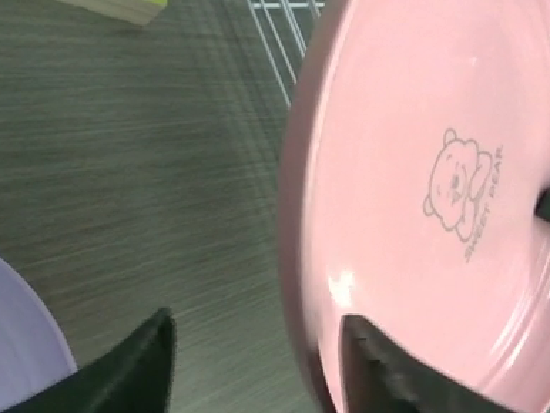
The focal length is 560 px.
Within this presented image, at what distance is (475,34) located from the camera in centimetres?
18.6

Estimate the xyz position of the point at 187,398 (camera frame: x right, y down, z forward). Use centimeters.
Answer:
(-5.2, 11.3, 32.1)

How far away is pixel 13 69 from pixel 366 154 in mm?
232

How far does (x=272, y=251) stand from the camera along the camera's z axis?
0.40 m

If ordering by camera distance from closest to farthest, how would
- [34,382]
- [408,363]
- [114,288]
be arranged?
[408,363] < [34,382] < [114,288]

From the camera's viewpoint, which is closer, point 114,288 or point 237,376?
point 114,288

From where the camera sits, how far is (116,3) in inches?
13.78

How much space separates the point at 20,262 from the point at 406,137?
0.676 ft

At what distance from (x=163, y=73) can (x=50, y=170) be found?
0.11 metres

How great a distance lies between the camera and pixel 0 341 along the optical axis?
0.787ft

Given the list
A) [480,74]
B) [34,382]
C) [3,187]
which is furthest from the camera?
[3,187]

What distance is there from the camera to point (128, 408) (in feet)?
0.30

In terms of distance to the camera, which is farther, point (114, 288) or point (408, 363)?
point (114, 288)

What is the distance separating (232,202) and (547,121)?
0.21m

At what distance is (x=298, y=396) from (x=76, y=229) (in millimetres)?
189

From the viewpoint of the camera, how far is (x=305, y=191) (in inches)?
4.49

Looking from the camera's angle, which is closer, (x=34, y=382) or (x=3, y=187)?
(x=34, y=382)

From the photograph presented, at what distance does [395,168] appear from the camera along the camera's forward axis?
0.549 ft

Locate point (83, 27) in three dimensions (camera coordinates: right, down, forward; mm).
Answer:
(-115, -107, 344)

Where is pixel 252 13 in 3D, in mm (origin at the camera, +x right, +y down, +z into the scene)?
(-18, -152, 458)

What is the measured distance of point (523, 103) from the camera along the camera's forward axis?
218 mm

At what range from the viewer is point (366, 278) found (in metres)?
0.16

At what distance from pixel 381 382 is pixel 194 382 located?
25.4 centimetres
